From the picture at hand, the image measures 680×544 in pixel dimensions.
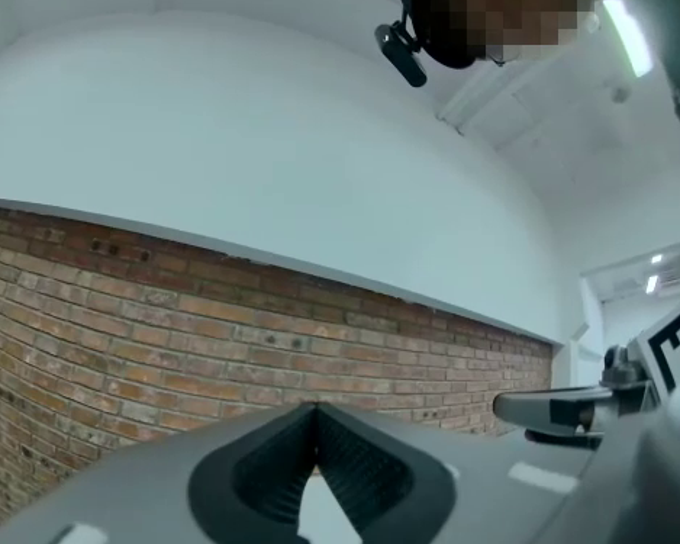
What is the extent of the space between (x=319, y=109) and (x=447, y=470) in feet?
3.493

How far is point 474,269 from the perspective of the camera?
942 mm

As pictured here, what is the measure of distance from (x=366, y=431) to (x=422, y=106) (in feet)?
5.825

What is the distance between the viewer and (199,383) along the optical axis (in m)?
0.482

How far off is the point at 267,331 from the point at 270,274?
0.179 m

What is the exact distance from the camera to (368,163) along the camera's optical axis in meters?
0.820

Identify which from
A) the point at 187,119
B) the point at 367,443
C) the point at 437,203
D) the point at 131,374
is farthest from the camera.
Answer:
the point at 437,203

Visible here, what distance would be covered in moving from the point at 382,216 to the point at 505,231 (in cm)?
102.9

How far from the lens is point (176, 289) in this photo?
1.744 ft

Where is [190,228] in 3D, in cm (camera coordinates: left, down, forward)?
(36.9, -11.8, 47.5)

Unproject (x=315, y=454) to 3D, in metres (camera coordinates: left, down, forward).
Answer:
(0.011, 0.093, 0.089)

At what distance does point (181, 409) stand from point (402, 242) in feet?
2.853

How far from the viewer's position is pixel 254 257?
59.3cm

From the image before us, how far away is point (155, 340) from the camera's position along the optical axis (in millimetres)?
464

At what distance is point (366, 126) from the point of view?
901 mm

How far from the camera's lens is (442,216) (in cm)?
93.1

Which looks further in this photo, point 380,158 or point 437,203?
point 437,203

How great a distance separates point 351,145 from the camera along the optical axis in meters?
0.811

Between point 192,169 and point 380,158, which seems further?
point 380,158

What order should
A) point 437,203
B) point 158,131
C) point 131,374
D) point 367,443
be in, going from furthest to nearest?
point 437,203
point 158,131
point 131,374
point 367,443

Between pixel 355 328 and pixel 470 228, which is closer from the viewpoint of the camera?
pixel 355 328

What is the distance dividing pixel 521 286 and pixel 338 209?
1.252 m

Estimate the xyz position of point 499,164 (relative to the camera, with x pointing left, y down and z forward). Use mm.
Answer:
(-1389, -956, 1638)
